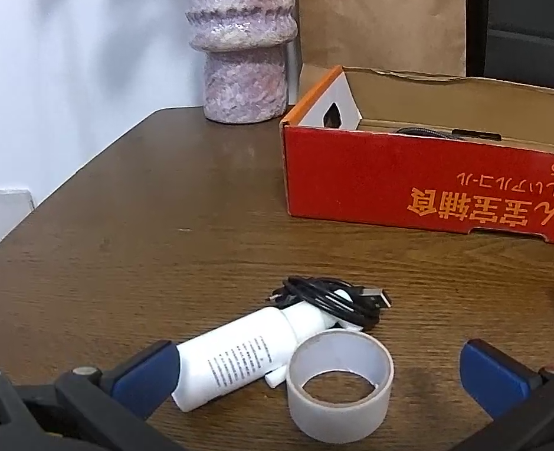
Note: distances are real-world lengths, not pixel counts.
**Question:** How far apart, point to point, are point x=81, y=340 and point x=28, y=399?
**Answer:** Around 0.161 meters.

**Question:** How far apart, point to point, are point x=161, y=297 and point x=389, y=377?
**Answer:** Around 0.151 meters.

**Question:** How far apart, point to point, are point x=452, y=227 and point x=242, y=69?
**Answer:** Around 0.323 meters.

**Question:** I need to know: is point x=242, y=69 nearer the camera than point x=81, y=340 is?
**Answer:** No.

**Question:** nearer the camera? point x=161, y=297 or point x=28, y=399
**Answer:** The closer one is point x=28, y=399.

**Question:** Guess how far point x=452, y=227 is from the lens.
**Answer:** 0.294 meters.

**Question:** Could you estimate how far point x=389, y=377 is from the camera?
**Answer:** 0.164 meters or so.

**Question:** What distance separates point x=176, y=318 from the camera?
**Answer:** Point x=176, y=318 sits about 0.243 meters away.

